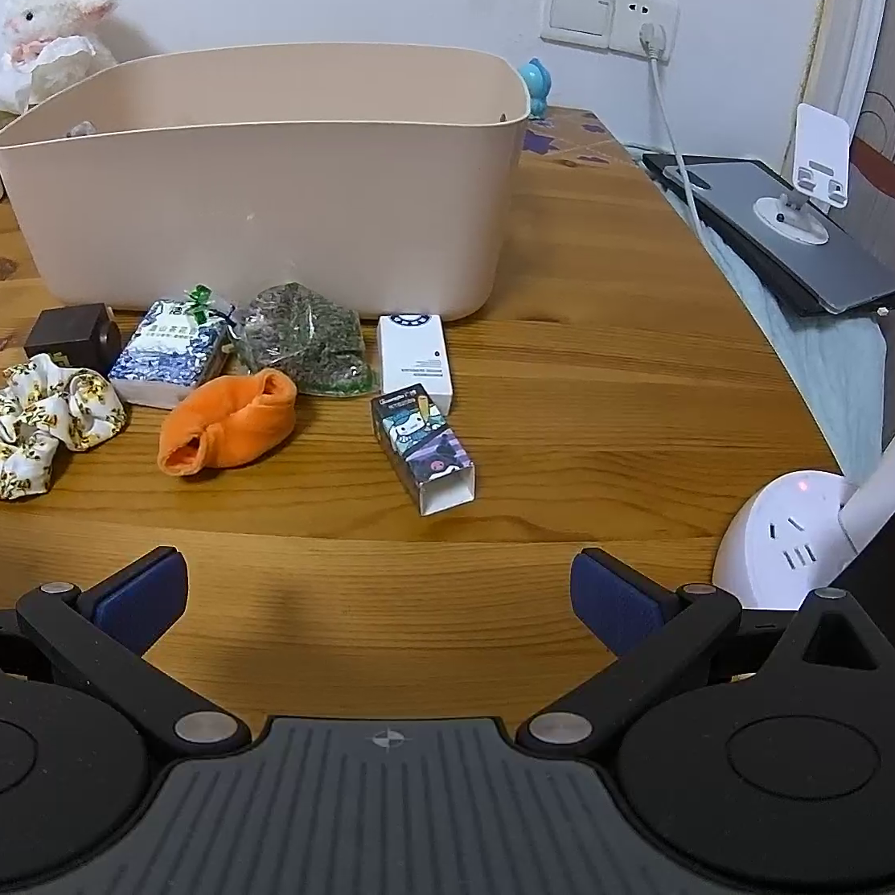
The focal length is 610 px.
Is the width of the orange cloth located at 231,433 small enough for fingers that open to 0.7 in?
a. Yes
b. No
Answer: b.
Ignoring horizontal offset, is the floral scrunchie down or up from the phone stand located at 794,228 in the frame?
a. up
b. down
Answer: b.
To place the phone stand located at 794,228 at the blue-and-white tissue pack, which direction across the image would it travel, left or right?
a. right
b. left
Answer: b.
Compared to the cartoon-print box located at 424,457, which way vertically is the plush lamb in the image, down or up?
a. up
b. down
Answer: a.
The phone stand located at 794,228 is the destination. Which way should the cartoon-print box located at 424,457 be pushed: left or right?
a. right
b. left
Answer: a.
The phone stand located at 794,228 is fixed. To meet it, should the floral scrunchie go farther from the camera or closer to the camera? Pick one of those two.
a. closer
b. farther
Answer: b.
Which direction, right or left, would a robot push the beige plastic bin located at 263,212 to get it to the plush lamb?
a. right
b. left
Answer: b.
